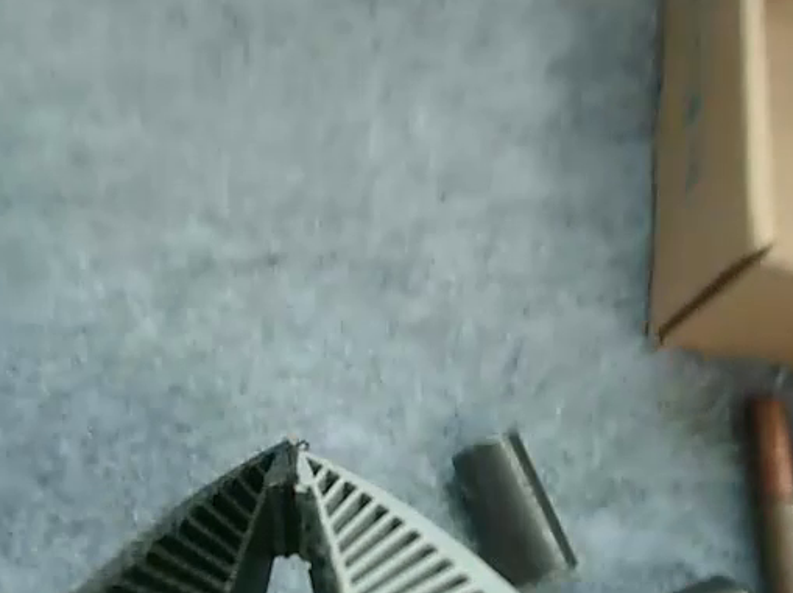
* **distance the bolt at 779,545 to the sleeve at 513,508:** 6 cm.
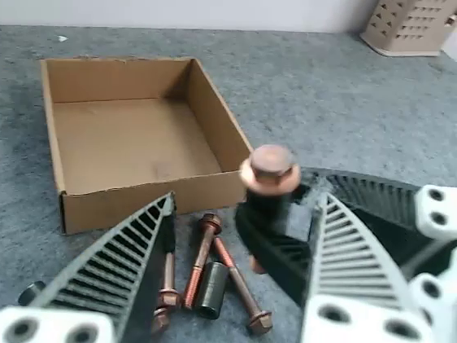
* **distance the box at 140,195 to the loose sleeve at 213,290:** 8 cm.
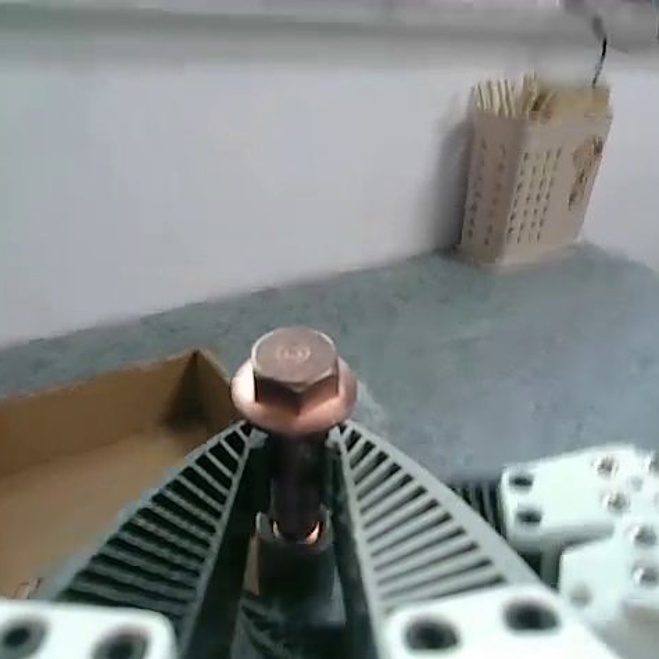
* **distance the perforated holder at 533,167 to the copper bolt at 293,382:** 59 cm.
